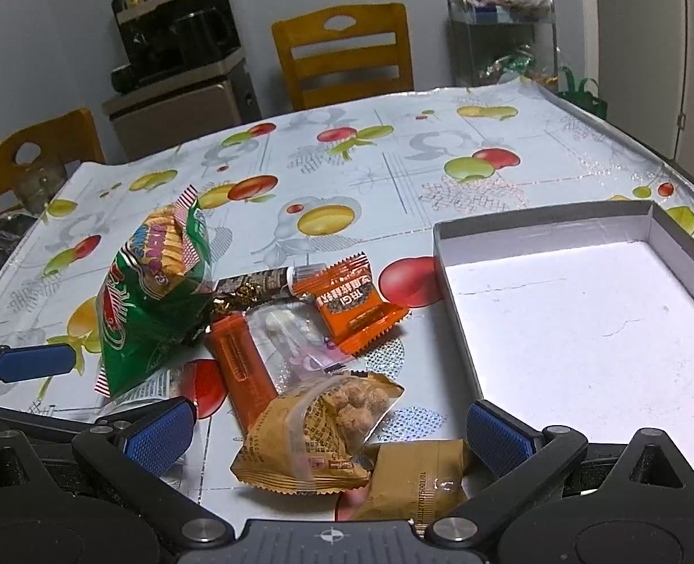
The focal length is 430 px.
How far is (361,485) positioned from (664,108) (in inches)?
105.49

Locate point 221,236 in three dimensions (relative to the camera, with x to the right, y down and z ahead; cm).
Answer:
(-12.6, -4.6, 41.5)

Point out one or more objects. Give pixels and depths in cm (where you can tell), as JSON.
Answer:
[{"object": "orange square pack", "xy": [354, 306], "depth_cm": 26.9}, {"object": "clear candy sachet", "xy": [291, 336]}, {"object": "open grey box", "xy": [459, 303]}, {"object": "brown wrapped cake", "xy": [416, 481], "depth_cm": 16.5}, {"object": "tan nugget pouch", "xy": [316, 438], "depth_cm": 18.3}, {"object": "dark foil stick", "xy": [253, 286], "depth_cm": 31.0}]

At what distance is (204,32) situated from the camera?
114.0cm

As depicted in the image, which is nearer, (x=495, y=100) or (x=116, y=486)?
(x=116, y=486)

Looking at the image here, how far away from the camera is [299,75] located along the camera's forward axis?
49.45 inches

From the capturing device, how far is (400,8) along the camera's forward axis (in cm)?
112.4

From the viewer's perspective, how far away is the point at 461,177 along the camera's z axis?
0.420 m

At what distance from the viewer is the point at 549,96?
53.5 centimetres

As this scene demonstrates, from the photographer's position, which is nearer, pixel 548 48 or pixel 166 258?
pixel 166 258

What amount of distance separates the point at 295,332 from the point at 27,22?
5.425 feet

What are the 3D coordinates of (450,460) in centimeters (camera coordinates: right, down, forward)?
(4.6, 7.8, 17.3)

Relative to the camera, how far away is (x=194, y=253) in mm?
250

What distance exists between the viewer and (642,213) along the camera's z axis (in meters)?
0.281

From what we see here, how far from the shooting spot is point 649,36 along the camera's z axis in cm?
165.7

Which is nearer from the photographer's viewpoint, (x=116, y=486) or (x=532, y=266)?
(x=116, y=486)

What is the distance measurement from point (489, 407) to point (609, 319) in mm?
174

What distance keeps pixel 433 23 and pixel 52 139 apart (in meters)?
1.251
